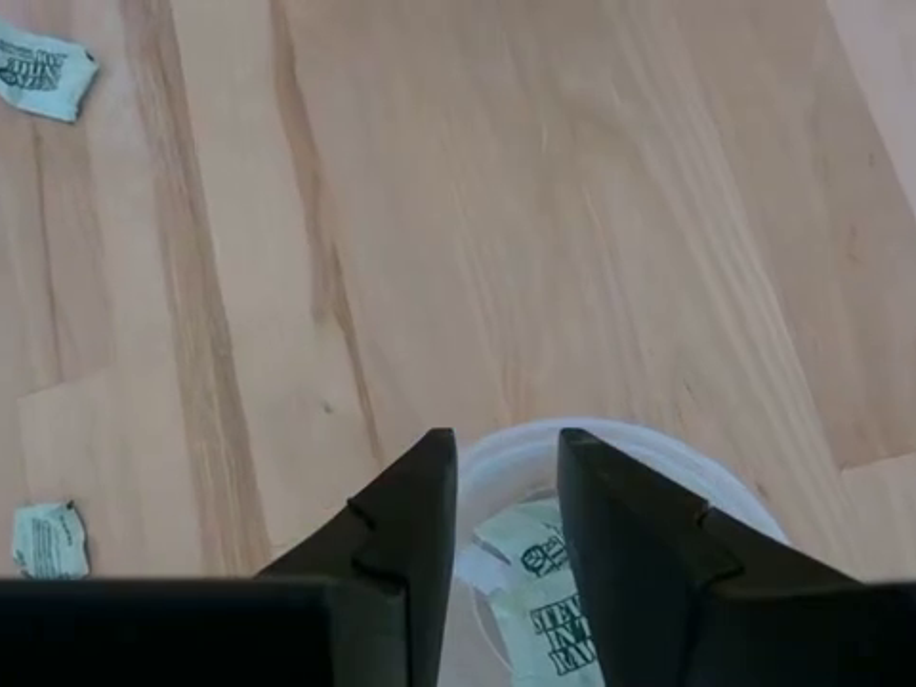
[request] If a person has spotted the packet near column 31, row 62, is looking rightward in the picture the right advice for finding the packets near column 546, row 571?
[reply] yes
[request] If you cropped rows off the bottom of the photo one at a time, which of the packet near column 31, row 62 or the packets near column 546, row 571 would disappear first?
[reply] the packets
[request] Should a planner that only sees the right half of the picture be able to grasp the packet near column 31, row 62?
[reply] no
